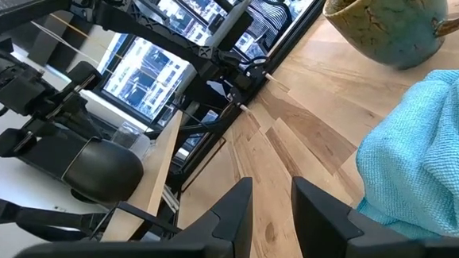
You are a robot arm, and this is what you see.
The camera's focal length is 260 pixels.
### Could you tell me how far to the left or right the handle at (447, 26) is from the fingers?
Around 17.8 cm to the right.

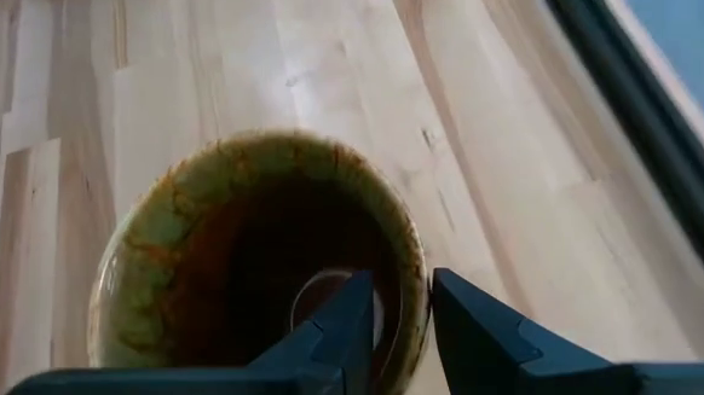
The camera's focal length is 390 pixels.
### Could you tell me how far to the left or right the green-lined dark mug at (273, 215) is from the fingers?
Around 4.7 cm to the left.

